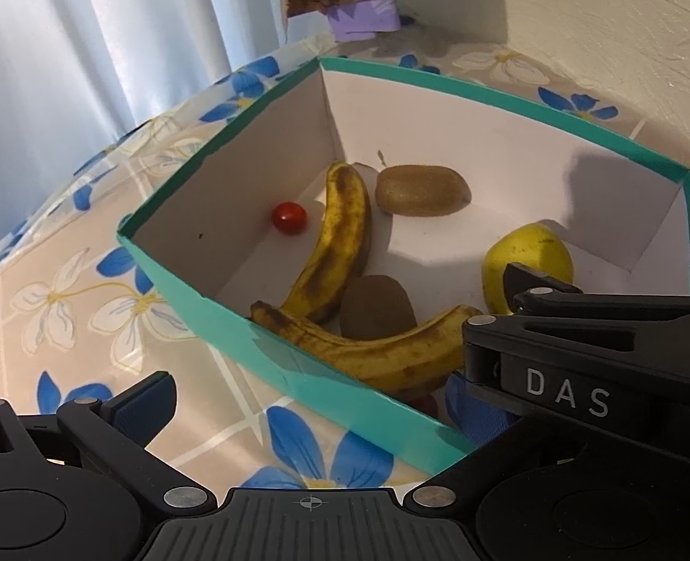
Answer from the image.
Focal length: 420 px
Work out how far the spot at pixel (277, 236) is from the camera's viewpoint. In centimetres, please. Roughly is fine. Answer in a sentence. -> From where the picture was taken, the spot at pixel (277, 236) is about 34 cm away.
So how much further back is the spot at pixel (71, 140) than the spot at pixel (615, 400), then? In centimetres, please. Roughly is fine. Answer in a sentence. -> How much farther the spot at pixel (71, 140) is than the spot at pixel (615, 400) from the camera: 37 cm.
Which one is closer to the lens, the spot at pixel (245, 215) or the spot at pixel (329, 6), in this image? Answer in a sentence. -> The nearer to the camera, of the spot at pixel (245, 215) and the spot at pixel (329, 6), is the spot at pixel (245, 215).
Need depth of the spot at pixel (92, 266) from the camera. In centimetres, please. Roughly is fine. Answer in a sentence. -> From where the picture was taken, the spot at pixel (92, 266) is about 35 cm away.
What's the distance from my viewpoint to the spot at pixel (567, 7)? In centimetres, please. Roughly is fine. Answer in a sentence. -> From the lens, the spot at pixel (567, 7) is about 37 cm away.
